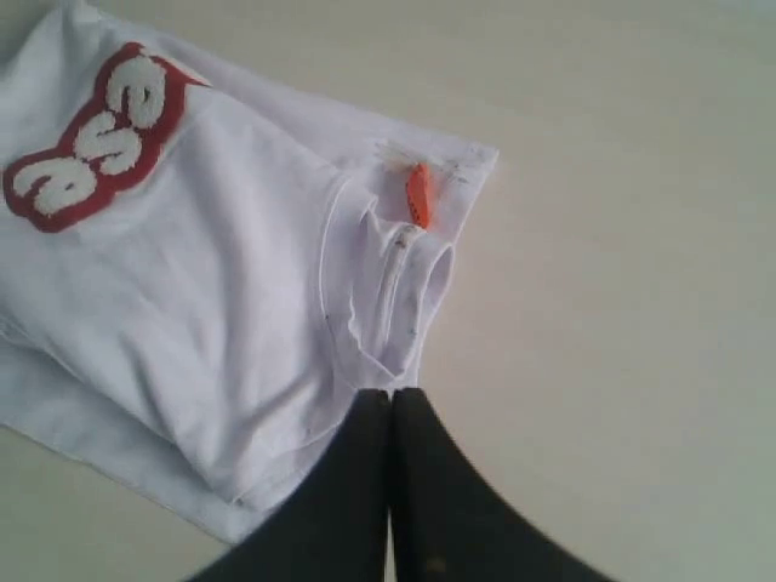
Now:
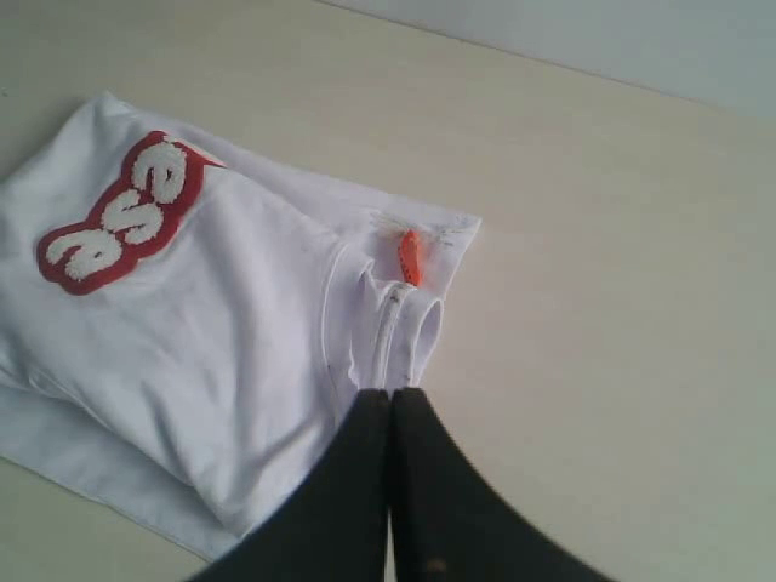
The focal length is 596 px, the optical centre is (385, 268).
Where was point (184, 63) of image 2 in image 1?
out of view
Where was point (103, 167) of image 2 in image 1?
[75, 85]
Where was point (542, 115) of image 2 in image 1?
[572, 30]
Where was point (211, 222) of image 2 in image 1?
[195, 151]
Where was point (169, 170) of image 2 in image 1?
[146, 89]
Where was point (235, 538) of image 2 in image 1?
[225, 501]
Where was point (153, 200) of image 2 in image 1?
[130, 124]
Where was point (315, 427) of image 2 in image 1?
[312, 384]
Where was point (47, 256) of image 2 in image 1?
[14, 187]
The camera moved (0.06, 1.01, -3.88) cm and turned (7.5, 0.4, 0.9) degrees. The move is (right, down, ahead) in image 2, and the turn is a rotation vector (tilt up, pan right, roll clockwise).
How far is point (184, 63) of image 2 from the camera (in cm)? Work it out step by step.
In image 1: out of view, so can't triangulate
Depth by eye ≈ 52.5 cm
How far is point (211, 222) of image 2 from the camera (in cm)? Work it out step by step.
In image 1: (195, 151)
Lens distortion: small
With the camera's turn undone = (195, 151) rotated by (-7.5, -0.4, -0.9) degrees = (192, 233)
Disparity in x = 192 - 211 = -19 px
Pixels from centre = 192 - 385 = -193 px
Depth = (focal length * move right - pixels from centre * move ahead) / disparity = (596 * 0.06 - (-193) * (-3.88)) / (-19) = (35.76 - 748.84) / (-19) = -713.08 / (-19) = 37.5 cm
